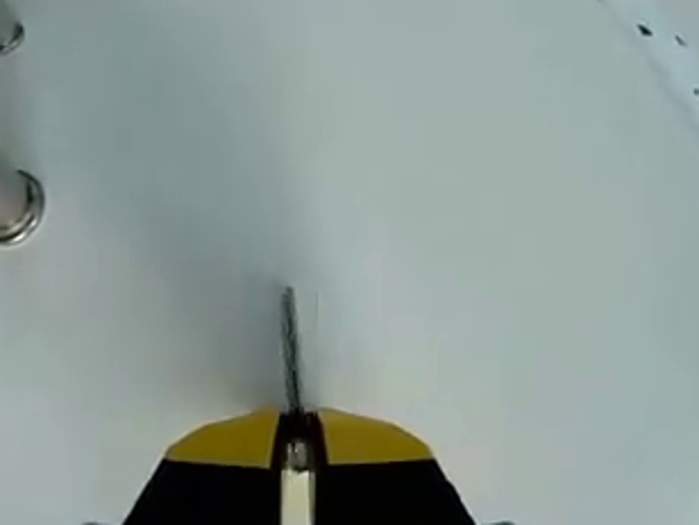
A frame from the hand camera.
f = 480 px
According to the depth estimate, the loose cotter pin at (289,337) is 135 mm from the camera.
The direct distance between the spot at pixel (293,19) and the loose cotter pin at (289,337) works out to 125 mm.
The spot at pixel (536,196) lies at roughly 165 mm from the camera.
